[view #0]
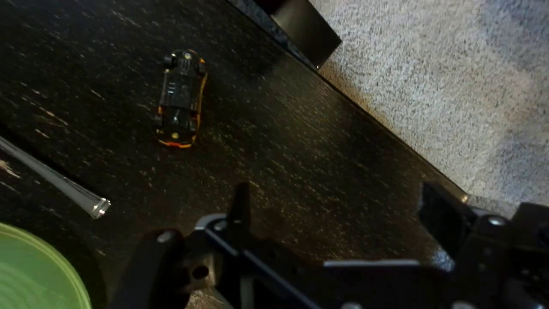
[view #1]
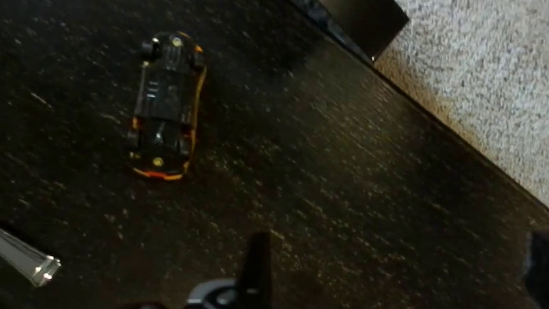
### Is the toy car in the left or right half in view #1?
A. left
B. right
A

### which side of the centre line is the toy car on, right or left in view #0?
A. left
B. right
A

